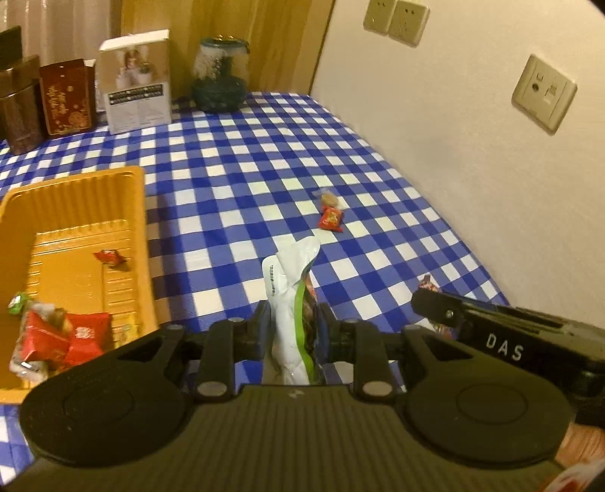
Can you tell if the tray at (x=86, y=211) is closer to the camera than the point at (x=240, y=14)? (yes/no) yes
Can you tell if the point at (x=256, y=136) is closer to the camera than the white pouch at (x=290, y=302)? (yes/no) no
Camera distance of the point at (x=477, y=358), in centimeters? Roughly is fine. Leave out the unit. 6
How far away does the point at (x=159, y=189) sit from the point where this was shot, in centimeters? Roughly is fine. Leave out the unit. 37
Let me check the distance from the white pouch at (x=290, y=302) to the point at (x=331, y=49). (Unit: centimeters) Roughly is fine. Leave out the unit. 71
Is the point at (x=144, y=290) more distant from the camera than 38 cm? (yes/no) no
